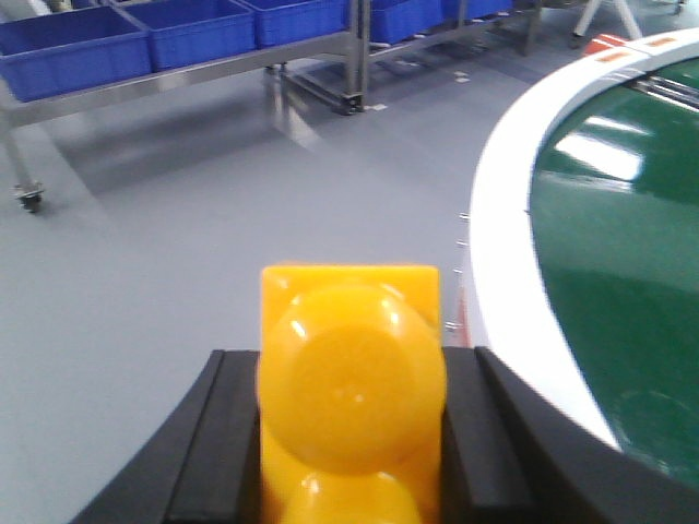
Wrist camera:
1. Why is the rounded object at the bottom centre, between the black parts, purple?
It isn't purple; it's yellow-orange.
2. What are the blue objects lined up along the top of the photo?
Plastic bins
3. distance camera point [409, 411]
In inches, please.
3.3 in
4. Can you tell if the spot near [351, 377] is more than 4.3 in away from the camera?
no
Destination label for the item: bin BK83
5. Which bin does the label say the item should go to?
The item should go to bin BK83.
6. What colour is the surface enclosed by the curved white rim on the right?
It is dark green.
